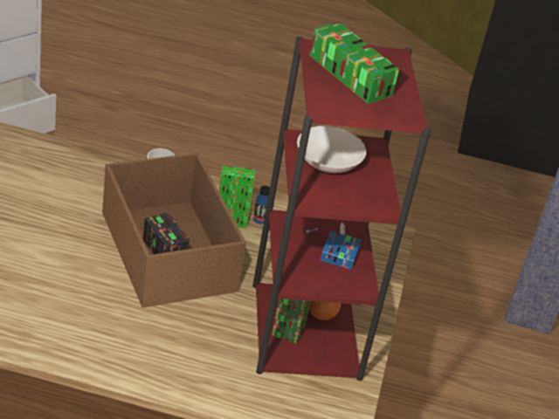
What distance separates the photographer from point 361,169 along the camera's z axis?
9.091 feet

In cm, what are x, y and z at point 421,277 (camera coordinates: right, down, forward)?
(49.9, 23.8, 425.5)

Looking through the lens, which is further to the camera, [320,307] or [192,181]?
[192,181]

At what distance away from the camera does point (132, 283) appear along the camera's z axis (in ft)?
10.198

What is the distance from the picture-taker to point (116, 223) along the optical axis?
3178 millimetres

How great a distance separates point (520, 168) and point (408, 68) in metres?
2.290

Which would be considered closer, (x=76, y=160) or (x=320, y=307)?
(x=320, y=307)

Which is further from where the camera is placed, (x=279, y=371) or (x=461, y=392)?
(x=461, y=392)

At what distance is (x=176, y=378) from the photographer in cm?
288.5

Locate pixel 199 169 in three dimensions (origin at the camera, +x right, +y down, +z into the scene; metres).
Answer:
(-0.217, -0.108, 3.280)

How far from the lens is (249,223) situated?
336.8cm

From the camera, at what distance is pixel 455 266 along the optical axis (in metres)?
4.326

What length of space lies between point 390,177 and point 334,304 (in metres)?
0.438

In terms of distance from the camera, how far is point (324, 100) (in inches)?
99.13

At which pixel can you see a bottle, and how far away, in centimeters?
(261, 204), 332.6 centimeters

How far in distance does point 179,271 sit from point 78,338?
0.974 ft

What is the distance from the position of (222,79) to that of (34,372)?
7.865ft

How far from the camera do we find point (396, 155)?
4798 millimetres
